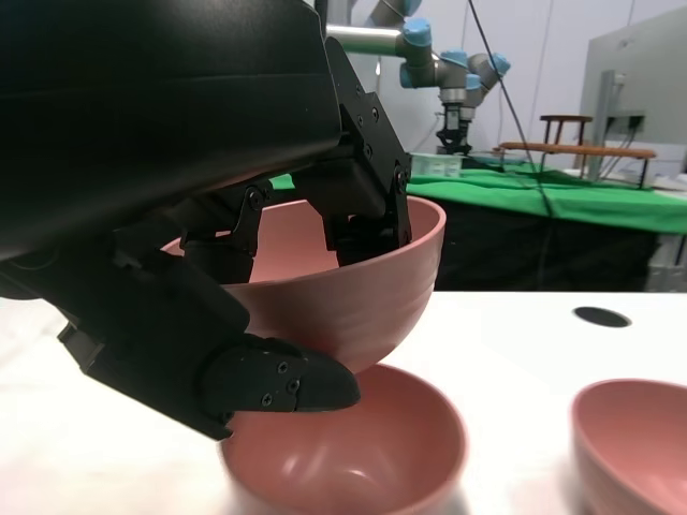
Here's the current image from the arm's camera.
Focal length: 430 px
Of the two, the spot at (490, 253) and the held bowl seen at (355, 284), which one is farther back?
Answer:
the spot at (490, 253)
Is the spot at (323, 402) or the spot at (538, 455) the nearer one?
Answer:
the spot at (323, 402)
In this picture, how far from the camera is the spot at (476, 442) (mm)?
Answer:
approximately 282mm
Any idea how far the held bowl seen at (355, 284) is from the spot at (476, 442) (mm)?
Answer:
approximately 207mm
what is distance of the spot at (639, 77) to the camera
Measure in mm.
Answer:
approximately 1300mm
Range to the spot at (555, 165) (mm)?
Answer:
approximately 1398mm
